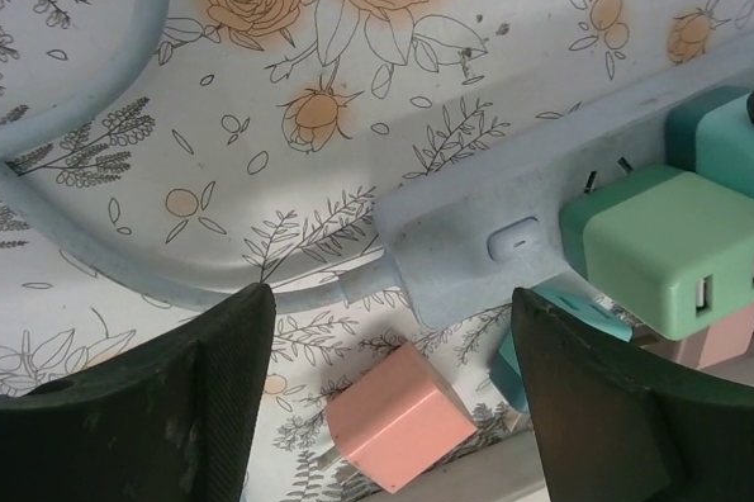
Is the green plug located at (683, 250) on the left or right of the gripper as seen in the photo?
right
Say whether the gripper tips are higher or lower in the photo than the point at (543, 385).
higher
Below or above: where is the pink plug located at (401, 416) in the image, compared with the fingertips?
below
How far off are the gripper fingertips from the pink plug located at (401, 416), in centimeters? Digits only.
5.2
